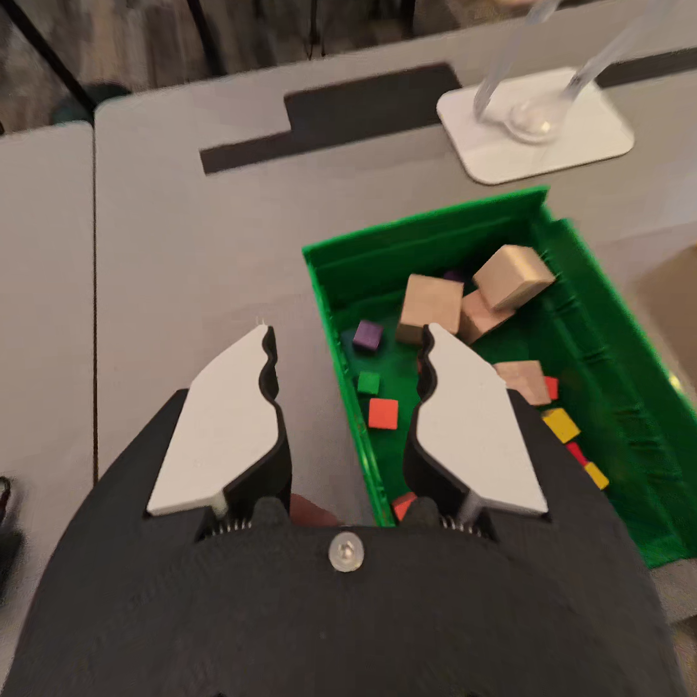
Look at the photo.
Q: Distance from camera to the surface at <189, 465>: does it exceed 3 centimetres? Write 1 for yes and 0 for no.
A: 1
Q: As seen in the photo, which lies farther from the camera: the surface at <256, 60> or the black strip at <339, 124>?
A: the surface at <256, 60>
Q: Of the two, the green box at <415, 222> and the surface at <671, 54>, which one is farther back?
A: the surface at <671, 54>
